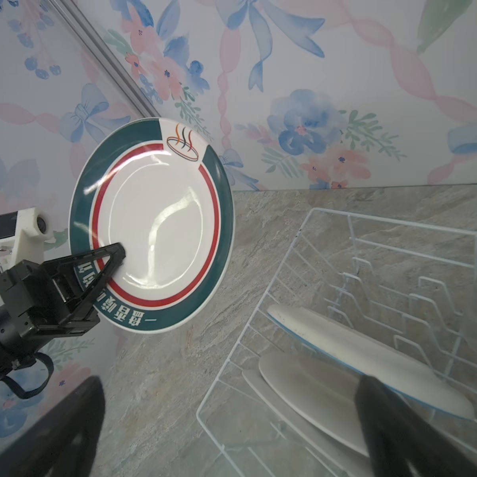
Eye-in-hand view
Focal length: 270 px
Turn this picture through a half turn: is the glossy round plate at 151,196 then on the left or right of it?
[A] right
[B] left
A
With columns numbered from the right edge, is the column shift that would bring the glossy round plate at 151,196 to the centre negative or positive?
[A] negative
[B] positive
A
